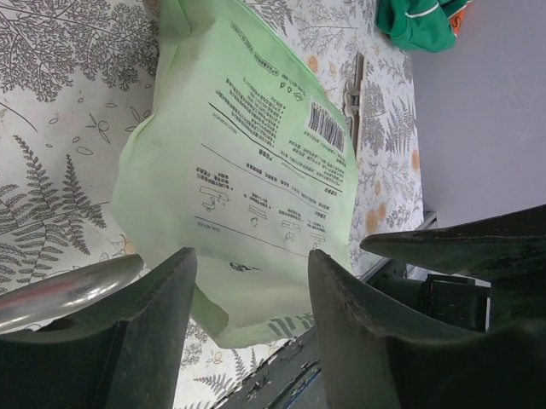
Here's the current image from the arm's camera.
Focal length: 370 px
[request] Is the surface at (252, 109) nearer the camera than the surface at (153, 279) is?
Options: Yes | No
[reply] No
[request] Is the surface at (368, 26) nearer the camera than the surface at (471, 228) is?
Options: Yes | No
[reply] No
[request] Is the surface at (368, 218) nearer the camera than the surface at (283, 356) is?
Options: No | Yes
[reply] No
